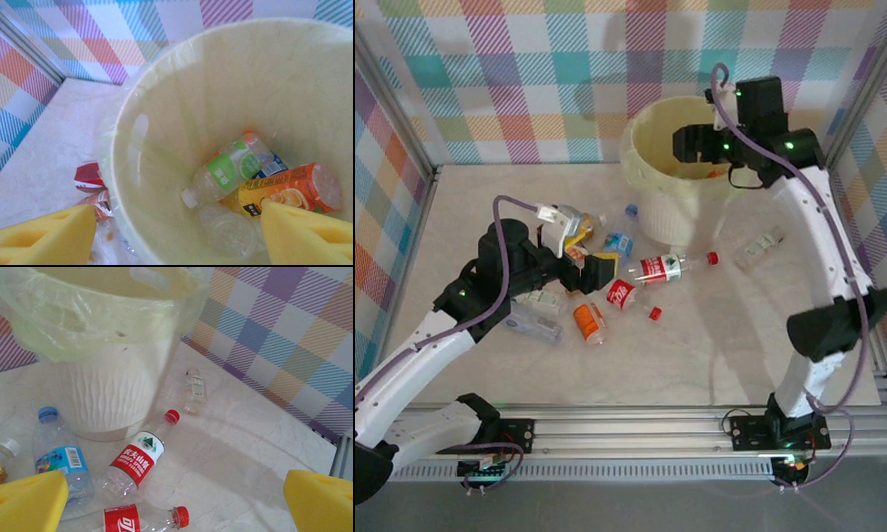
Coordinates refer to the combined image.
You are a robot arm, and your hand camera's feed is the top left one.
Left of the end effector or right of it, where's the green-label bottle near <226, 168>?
Right
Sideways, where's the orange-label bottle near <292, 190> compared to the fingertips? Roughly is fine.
15 centimeters right
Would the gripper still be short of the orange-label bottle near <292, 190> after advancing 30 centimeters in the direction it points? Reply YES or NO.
NO
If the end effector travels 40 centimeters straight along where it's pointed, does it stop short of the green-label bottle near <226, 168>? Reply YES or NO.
NO
